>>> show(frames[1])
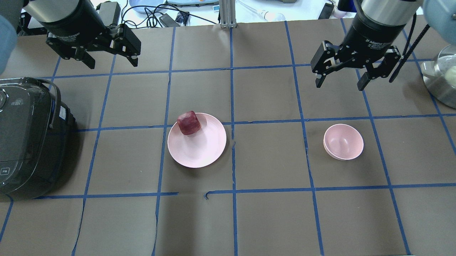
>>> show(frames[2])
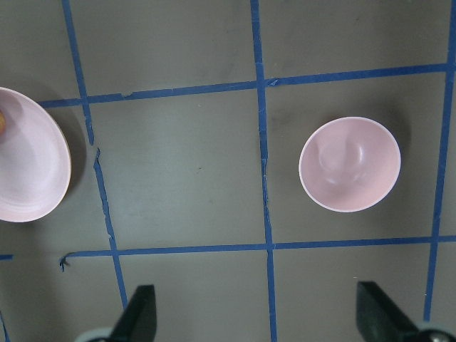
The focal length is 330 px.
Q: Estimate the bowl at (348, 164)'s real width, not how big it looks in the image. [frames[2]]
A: 11.9 cm.
